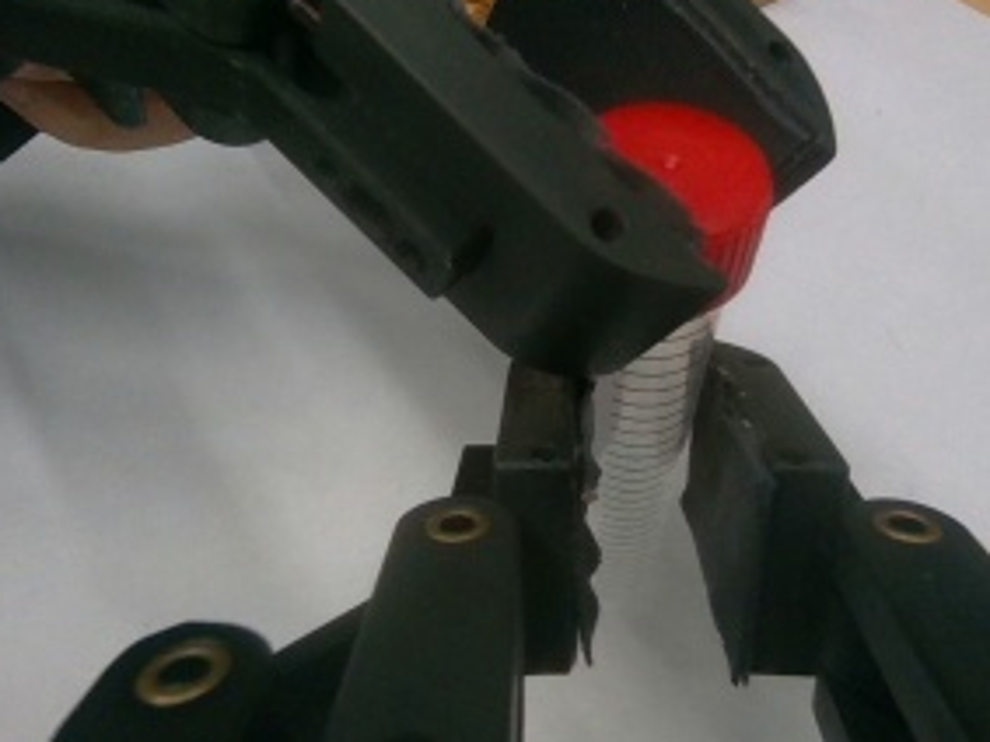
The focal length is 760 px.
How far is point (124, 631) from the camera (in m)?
0.19
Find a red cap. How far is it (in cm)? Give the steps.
Pixel: (680, 141)
Endpoints: (656, 104), (757, 247)
Apparent span = √((757 − 656)² + (247 − 104)²) = 175 px
True span ≈ 2.1 cm
Depth = focal length × true span ÷ apparent span = 760 × 2.1 ÷ 175 = 9.1 cm
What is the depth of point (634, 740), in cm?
18.4
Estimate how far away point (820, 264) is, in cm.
27.7
